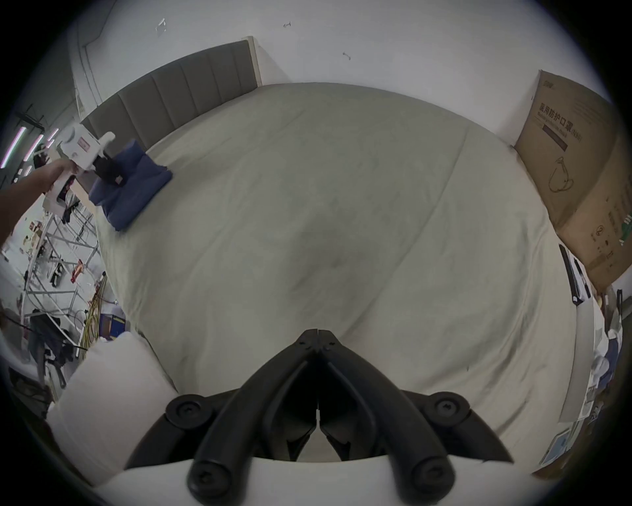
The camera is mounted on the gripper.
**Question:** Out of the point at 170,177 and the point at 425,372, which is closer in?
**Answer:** the point at 425,372

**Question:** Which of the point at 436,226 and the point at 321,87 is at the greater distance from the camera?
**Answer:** the point at 321,87

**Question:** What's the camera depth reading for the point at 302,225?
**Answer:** 236 mm

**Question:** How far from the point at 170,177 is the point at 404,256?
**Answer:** 505 mm

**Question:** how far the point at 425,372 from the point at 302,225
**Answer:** 222 mm

